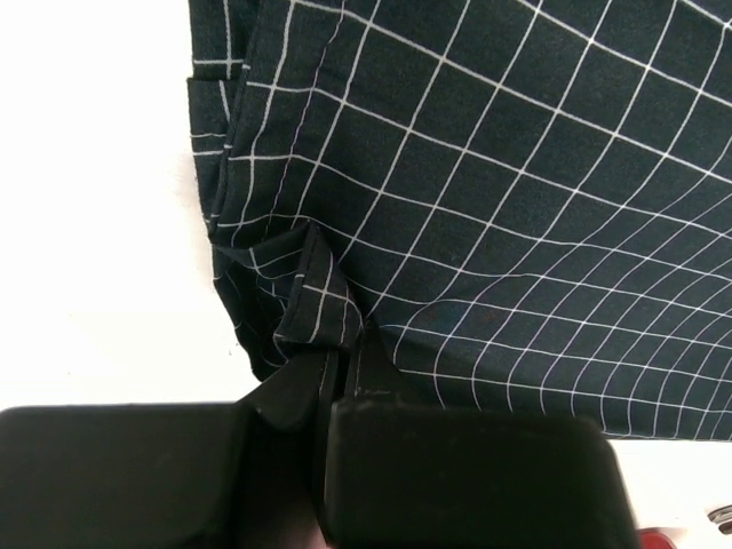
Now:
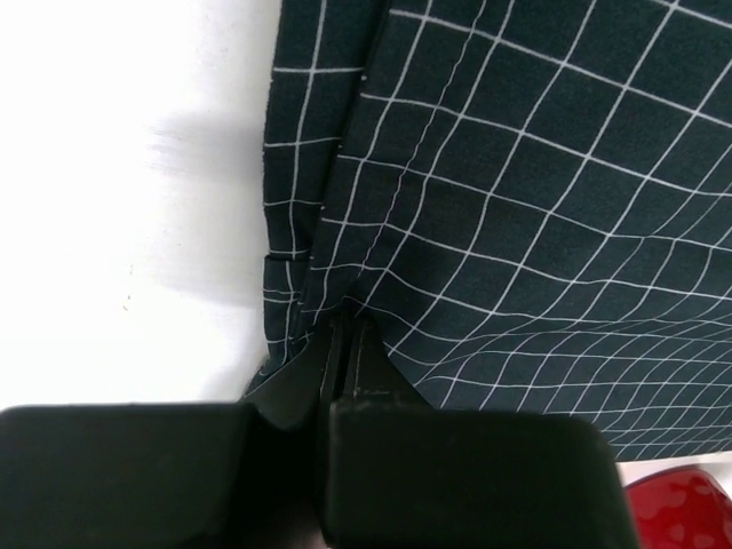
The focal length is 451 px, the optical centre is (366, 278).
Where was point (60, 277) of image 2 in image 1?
[199, 315]
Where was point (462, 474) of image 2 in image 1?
on the gripper
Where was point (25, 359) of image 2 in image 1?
[136, 384]
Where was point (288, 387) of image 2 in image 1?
on the gripper
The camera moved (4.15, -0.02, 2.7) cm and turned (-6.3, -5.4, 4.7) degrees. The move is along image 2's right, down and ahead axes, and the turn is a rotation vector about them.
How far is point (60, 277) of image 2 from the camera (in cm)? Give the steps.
In image 1: (199, 315)
Lens distortion: small
Corrected for the turn = (199, 315) rotated by (6.3, 5.4, -4.7) degrees = (248, 276)
Parallax in x = 248 - 60 = 188 px
Pixels from centre = 248 - 366 = -118 px
Depth = (focal length × move right - pixels from centre × move ahead) / parallax = (451 × 4.15 - (-118) × 2.7) / 188 = (1871.65 - (-318.6)) / 188 = 2190.25 / 188 = 11.7 cm
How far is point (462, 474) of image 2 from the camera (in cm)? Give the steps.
In image 1: it moves with the camera, so can't triangulate
Estimated depth ≈ 3.1 cm
